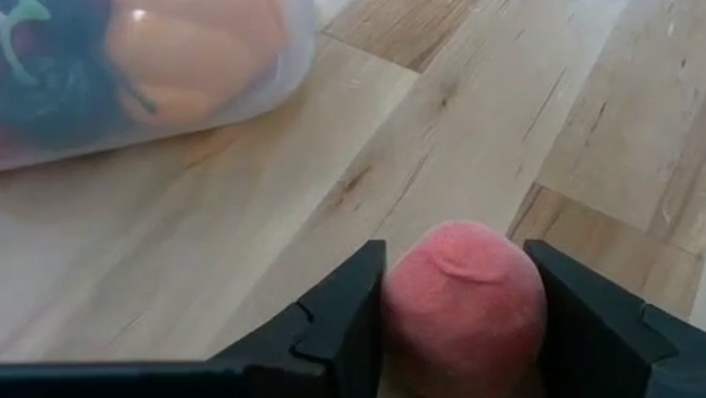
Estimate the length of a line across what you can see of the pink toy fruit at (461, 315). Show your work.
Actual size ≈ 2.8 cm
Edges: (383, 315), (545, 315)
Apparent size = 545 − 383 = 162 px
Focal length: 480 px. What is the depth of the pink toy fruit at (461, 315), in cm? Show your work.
Depth = focal length × actual size ÷ apparent size = 480 × 2.8 ÷ 162 = 8.3 cm
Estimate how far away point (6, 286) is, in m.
0.11
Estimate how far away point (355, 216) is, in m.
0.12
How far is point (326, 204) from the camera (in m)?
0.12
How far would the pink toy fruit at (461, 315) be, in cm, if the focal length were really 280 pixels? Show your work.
Depth = focal length × actual size ÷ apparent size = 280 × 2.8 ÷ 162 = 4.8 cm
